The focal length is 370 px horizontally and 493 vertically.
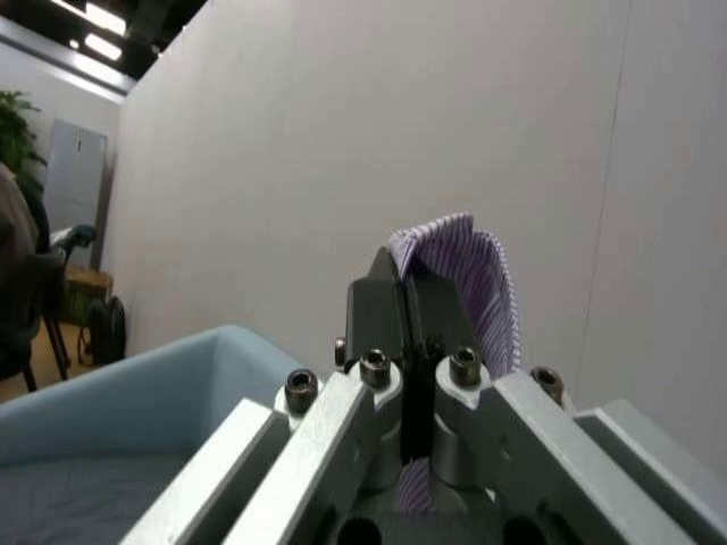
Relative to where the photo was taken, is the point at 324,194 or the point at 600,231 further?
the point at 324,194

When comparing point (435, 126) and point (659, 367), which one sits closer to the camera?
point (659, 367)

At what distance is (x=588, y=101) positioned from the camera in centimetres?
63.6

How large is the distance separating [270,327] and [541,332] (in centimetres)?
90.8

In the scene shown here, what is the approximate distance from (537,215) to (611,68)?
0.21 meters

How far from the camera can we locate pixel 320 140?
1.21 metres

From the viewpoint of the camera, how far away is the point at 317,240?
1.16 meters

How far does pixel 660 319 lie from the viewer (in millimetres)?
522

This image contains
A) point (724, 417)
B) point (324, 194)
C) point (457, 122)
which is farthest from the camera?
point (324, 194)

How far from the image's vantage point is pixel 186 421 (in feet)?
4.34

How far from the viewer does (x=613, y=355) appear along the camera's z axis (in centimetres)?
55.6

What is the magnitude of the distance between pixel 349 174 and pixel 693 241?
30.80 inches

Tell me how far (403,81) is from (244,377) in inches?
33.93

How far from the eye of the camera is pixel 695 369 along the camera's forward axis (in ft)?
1.60

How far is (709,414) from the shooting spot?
47.2 centimetres

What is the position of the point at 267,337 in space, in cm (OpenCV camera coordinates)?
(-32.2, 16.9, 130.1)

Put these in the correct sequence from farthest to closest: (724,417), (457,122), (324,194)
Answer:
(324,194) → (457,122) → (724,417)

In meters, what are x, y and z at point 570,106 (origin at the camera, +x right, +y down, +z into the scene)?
(0.380, -0.225, 0.657)

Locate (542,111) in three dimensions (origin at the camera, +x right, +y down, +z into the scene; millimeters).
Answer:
(347, -229, 694)

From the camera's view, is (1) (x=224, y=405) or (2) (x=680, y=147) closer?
(2) (x=680, y=147)

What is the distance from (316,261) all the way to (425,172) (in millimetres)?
424

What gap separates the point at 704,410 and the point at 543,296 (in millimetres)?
234

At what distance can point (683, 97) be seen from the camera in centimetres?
54.2
